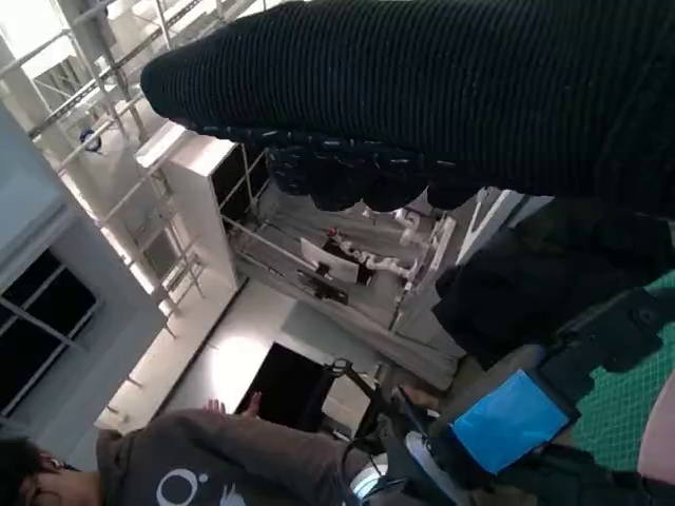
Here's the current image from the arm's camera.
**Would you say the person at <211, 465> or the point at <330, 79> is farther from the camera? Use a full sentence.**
As for the person at <211, 465> and the point at <330, 79>, the farther away is the person at <211, 465>.

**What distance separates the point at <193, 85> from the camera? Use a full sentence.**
Seen from the camera, the point at <193, 85> lies at a depth of 3.2 inches.

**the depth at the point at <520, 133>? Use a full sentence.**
From the viewpoint of this photo, the point at <520, 133> is 2.5 inches away.

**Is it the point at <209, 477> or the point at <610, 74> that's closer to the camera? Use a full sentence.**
Depth-wise, of the point at <209, 477> and the point at <610, 74>, the nearer is the point at <610, 74>.

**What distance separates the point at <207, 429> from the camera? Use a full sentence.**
The estimated depth of the point at <207, 429> from the camera is 26.9 inches.

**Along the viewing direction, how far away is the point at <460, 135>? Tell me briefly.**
The point at <460, 135> is at a depth of 2.6 inches.

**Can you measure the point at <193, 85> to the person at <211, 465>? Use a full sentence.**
Measured in 3D, the distance from the point at <193, 85> to the person at <211, 465> is 27.5 inches.

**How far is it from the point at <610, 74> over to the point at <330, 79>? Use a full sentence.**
The point at <610, 74> and the point at <330, 79> sit about 1.6 inches from each other.

